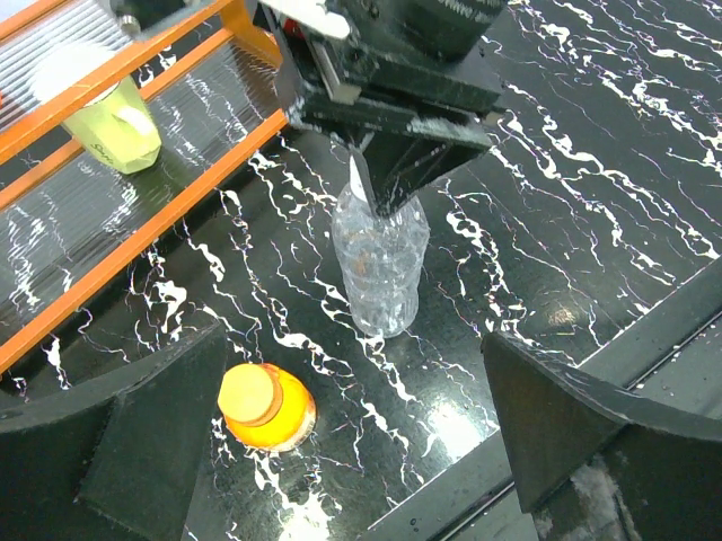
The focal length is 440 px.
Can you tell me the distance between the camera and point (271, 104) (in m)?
0.56

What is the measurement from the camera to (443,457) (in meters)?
0.38

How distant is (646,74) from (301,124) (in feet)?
1.97

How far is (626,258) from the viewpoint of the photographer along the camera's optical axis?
45.5cm

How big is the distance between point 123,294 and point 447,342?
338mm

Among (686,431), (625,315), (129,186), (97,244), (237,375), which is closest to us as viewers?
(686,431)

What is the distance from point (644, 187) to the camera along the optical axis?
1.610 ft

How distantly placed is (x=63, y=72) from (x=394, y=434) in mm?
446

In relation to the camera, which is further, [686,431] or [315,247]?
[315,247]

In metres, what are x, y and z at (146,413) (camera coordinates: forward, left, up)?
(0.093, 0.046, -0.030)

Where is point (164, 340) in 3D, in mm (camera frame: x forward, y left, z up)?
(436, 198, -66)

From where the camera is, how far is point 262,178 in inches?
20.32

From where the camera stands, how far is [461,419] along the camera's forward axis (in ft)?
1.30

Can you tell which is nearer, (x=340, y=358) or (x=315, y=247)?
(x=340, y=358)

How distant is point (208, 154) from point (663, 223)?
525 mm

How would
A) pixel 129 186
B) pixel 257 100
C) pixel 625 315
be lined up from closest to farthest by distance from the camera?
1. pixel 625 315
2. pixel 129 186
3. pixel 257 100

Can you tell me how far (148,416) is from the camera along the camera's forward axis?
0.09 metres

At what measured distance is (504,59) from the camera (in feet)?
1.92

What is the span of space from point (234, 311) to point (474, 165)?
1.036 ft

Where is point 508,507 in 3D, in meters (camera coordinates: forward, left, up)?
(0.362, -0.121, -0.194)

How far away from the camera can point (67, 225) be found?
497 mm

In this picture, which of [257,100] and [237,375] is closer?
[237,375]

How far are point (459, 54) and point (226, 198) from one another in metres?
0.40
